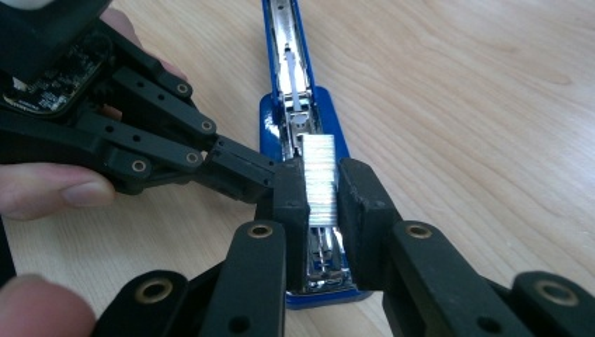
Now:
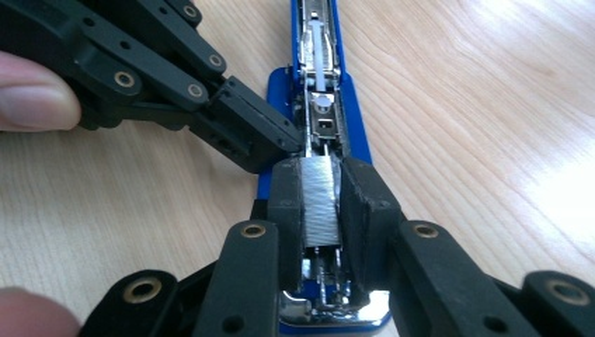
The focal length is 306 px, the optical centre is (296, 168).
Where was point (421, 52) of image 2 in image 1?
[391, 54]
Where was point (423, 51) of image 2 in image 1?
[392, 53]
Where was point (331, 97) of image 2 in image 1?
[307, 114]
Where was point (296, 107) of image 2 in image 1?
[283, 125]
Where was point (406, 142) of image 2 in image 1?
[382, 137]
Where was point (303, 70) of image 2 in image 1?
[282, 96]
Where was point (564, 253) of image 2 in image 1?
[530, 211]
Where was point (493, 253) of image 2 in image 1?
[465, 220]
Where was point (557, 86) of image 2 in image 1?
[522, 61]
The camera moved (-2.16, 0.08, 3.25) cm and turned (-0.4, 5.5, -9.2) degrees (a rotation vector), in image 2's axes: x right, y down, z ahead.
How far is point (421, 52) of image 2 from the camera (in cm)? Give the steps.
Match in image 1: (391, 54)
Lens distortion: small
Without the rotation = (391, 54) rotated by (0.4, -5.5, 9.2) degrees = (376, 69)
Shift in x = 376 - 421 = -45 px
Pixels from centre = 376 - 296 = 80 px
Depth = (focal length * move right - pixels from centre * move ahead) / shift = (306 * (-2.16) - 80 * 3.25) / (-45) = (-660.96 - 260) / (-45) = -920.96 / (-45) = 20.5 cm
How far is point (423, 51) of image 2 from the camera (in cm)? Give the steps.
Match in image 1: (392, 53)
Lens distortion: small
Without the rotation = (392, 53) rotated by (0.4, -5.5, 9.2) degrees = (378, 68)
Shift in x = 378 - 423 = -45 px
Pixels from centre = 378 - 296 = 82 px
Depth = (focal length * move right - pixels from centre * move ahead) / shift = (306 * (-2.16) - 82 * 3.25) / (-45) = (-660.96 - 266.5) / (-45) = -927.46 / (-45) = 20.6 cm
